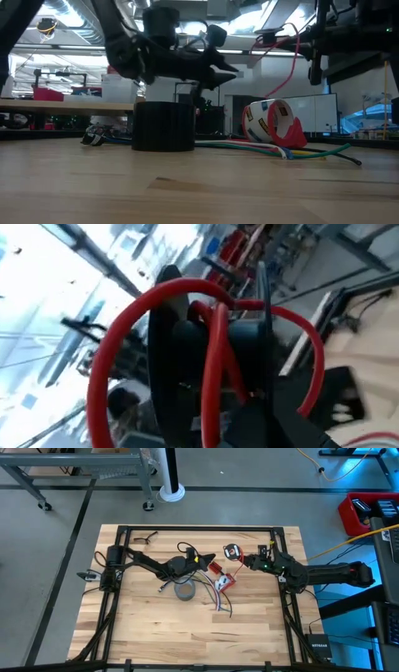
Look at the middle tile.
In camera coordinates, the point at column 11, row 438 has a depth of 464.5cm.
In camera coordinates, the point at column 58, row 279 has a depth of 417.1cm.
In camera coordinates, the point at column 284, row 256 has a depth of 492.2cm.
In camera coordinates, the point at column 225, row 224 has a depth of 527.7cm.
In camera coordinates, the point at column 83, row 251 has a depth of 324.2cm.
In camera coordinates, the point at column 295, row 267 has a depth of 487.8cm.
